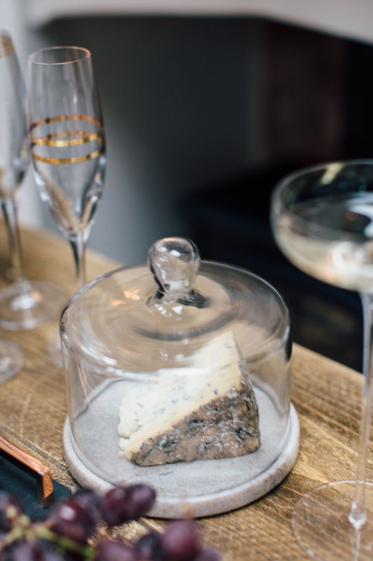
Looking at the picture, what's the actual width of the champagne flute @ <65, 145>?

The champagne flute @ <65, 145> is roughly 55 mm across.

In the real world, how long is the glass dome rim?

The span of the glass dome rim along its longest direction is 152 mm.

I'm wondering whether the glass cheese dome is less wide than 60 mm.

nope

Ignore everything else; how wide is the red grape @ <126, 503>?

The red grape @ <126, 503> has a width of 20 mm.

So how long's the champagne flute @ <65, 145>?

The real-world length of the champagne flute @ <65, 145> comes to approximately 240 mm.

